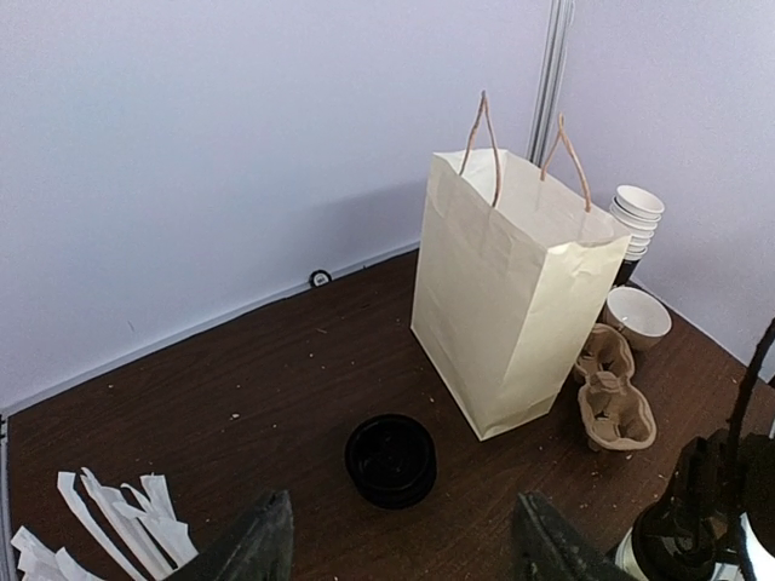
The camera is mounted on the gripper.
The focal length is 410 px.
**Which side should I shove the bag @ column 521, row 257 from, left or right, so it slides out of the frame across the closer side edge?**
left

**Of left or right, which half of the picture contains the bag @ column 521, row 257?**
right

